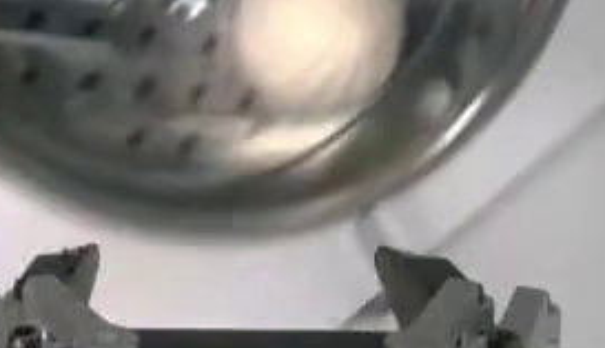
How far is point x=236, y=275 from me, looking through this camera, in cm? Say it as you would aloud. Fifty-one centimetres.
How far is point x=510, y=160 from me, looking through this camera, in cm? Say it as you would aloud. Fifty-eight centimetres.
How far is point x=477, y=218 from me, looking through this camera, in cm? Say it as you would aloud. Fifty-eight centimetres.
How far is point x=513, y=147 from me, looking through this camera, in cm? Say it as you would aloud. Fifty-eight centimetres.
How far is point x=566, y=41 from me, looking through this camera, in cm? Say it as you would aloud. Fifty-eight centimetres.
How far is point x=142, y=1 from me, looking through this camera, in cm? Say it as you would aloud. Thirty-two centimetres.
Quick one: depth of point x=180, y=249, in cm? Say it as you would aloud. Forty-nine centimetres.
